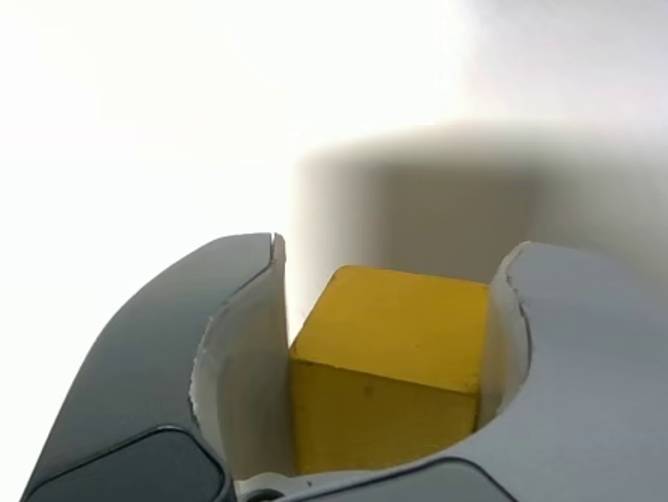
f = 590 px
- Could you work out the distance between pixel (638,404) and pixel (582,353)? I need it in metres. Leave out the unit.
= 0.009
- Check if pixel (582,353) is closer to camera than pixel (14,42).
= yes
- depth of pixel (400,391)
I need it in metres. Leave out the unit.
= 0.111
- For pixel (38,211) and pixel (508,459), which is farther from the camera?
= pixel (38,211)
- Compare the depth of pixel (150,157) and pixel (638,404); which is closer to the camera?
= pixel (638,404)
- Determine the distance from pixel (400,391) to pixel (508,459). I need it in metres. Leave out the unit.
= 0.050
